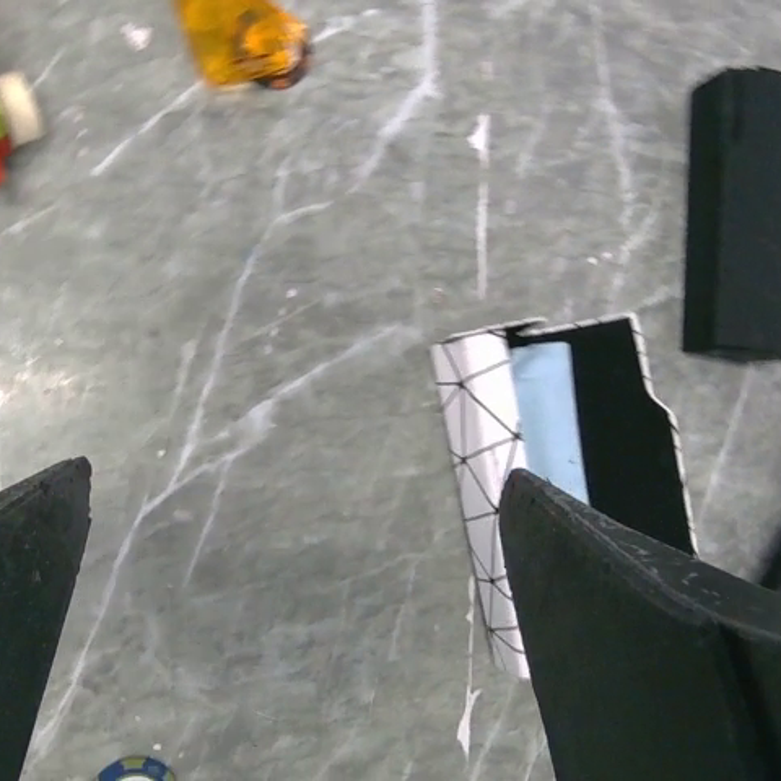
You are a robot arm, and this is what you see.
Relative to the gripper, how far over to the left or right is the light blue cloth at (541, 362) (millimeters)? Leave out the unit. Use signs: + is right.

+115

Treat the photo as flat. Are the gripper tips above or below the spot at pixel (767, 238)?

below

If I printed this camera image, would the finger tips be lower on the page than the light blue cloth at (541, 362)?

yes

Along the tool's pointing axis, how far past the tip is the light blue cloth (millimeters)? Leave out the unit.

158

